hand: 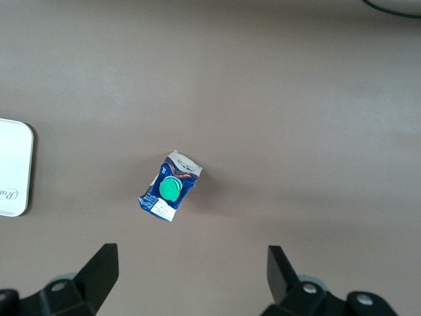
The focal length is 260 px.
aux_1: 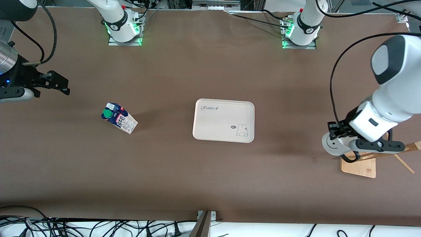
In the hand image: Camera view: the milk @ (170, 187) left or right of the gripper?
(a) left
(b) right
a
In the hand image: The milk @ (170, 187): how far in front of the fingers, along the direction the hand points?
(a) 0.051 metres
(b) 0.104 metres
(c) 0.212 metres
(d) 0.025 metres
c
